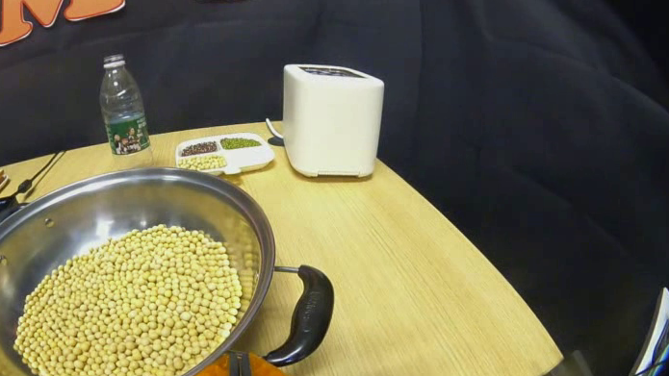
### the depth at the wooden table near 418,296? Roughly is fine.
26 centimetres

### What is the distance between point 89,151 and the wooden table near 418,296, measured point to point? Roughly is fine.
68 centimetres

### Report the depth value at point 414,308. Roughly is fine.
24 centimetres

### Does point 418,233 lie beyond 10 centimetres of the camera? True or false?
True

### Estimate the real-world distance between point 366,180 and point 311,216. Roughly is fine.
14 centimetres

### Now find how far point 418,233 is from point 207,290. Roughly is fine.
24 centimetres

